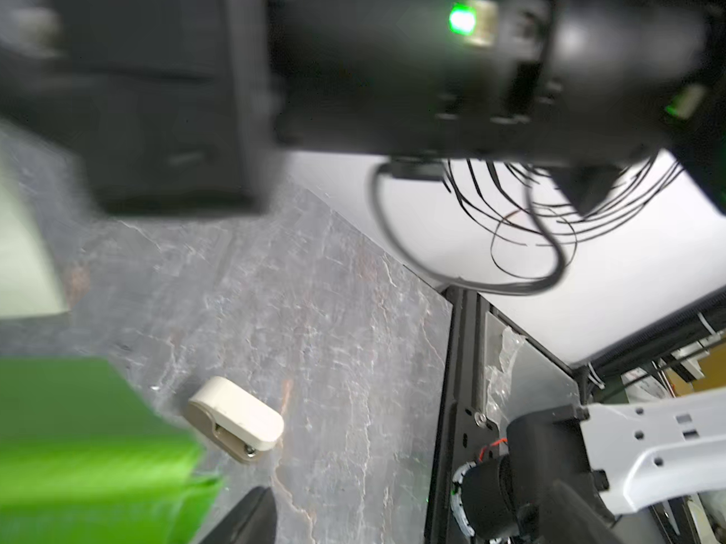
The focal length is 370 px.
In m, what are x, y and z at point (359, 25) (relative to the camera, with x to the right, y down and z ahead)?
(0.000, -0.043, 0.072)

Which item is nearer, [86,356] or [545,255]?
[86,356]

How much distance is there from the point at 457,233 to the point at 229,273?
32.1 cm

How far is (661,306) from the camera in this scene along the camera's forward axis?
0.520 meters

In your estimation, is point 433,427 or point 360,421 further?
point 433,427

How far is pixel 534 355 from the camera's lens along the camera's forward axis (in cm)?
57.8

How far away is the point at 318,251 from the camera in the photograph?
44.4 cm

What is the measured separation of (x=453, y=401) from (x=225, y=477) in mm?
255

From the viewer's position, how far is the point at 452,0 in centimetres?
7.2

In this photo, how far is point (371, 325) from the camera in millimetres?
426

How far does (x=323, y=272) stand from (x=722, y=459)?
1.213 ft

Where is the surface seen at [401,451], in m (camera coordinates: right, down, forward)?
(0.039, 0.165, 0.357)

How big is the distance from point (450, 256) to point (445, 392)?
8.25 inches

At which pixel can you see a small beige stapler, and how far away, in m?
(236, 418), 0.263 m

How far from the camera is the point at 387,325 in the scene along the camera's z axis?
1.437 ft

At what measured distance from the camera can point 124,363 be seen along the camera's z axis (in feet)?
0.919

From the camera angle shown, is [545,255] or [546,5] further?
[545,255]

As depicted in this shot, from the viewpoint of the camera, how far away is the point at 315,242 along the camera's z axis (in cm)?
45.0
